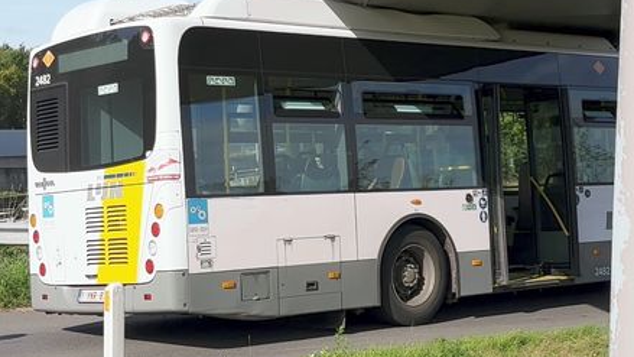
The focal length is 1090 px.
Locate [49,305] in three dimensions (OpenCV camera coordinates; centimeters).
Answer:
(-273, 130, 1132)

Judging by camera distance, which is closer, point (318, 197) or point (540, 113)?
point (318, 197)

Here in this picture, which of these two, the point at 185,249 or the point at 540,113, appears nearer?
the point at 185,249

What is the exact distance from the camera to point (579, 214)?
525 inches

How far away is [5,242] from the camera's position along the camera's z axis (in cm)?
1584

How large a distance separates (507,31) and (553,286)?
139 inches

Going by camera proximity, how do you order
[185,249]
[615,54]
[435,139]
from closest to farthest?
[185,249] → [435,139] → [615,54]

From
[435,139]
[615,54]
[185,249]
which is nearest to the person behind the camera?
[185,249]

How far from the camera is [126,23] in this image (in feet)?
35.1

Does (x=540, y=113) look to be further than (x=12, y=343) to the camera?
Yes

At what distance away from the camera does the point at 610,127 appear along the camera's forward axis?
45.4ft

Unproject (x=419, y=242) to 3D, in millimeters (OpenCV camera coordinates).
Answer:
(1113, 689, 11842)

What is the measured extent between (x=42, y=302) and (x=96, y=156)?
169 cm

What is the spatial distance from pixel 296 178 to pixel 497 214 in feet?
9.34

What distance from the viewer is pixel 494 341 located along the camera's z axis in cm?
900

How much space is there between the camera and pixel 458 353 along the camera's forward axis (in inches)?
334

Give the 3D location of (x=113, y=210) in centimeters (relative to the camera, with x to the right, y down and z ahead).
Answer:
(-195, 30, 1059)

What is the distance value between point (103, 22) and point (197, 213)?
2.45m

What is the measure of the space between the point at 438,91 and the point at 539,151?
2157 mm

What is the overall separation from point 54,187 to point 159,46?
2107mm

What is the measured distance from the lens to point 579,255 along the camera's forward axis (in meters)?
13.3

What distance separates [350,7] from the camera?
11641 millimetres

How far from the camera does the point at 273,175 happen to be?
1067cm
